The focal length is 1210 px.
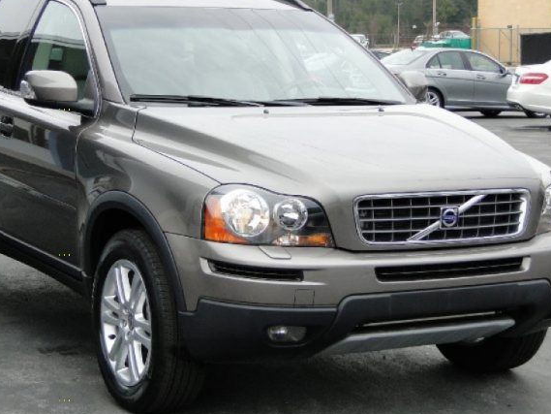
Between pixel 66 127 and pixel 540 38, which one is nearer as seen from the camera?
pixel 66 127

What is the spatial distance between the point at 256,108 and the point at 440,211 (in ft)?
3.77

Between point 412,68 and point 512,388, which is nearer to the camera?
point 512,388

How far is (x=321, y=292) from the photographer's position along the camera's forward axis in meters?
4.52

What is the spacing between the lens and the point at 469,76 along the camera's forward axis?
25.2 m

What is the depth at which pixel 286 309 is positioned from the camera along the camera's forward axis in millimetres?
4494

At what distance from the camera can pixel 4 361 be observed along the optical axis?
5895 mm

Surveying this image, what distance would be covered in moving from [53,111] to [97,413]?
1606mm

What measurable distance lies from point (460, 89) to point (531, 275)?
20.6 m

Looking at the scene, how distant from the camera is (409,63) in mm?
24896

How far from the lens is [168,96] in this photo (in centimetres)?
554

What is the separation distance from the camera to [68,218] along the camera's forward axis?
18.5 feet

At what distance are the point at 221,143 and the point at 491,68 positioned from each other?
2141 cm

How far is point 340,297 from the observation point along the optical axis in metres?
4.54

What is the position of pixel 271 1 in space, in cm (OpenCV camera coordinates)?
(-2, -112, 660)

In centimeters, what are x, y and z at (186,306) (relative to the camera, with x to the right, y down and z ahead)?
(-34, 38, 463)

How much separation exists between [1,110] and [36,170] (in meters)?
0.58

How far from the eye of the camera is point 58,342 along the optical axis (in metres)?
6.29

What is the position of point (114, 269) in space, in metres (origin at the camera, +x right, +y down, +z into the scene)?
(-0.68, 0.26, 5.14)

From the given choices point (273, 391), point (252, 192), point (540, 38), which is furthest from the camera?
point (540, 38)

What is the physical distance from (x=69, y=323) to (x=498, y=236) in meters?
2.80

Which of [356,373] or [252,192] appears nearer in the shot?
[252,192]

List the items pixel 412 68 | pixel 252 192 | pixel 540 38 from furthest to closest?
1. pixel 540 38
2. pixel 412 68
3. pixel 252 192
